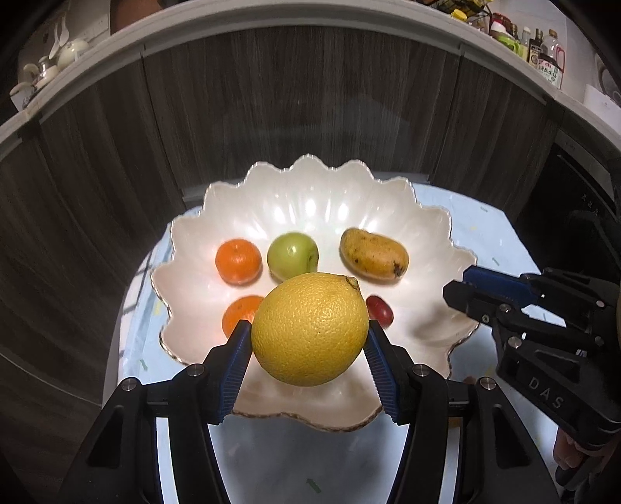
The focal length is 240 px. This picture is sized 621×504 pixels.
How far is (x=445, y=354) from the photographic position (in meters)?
0.139

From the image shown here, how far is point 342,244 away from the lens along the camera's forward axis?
0.798ft

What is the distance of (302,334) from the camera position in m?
0.093

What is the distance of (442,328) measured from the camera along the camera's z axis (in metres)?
0.171

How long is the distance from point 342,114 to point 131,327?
46.6cm

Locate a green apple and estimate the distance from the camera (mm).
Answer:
[293,255], 208 mm

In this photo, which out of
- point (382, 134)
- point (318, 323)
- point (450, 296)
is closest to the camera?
point (318, 323)

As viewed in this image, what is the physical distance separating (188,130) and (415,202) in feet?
1.339

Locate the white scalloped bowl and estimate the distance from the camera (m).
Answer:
(310,186), 0.281 m

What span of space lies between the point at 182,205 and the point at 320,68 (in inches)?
16.22

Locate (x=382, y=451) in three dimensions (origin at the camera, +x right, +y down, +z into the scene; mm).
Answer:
(61, 151, 141)

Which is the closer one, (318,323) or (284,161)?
(318,323)

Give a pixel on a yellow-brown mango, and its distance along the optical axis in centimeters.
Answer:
(374, 254), 21.8 centimeters

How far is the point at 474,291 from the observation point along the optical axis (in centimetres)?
11.3

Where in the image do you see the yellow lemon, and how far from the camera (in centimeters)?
(310, 328), 9.3 centimeters

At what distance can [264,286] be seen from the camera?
0.768ft

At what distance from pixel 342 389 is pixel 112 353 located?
0.808m

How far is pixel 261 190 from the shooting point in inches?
10.59

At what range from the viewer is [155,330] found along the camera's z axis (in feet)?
0.652

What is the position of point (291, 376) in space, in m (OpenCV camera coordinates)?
(-0.007, 0.050, 0.098)

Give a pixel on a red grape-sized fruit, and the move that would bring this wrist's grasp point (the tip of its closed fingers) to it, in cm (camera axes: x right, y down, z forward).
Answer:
(379, 308), offset (6.4, 0.4, 7.2)

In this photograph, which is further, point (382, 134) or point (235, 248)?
point (382, 134)
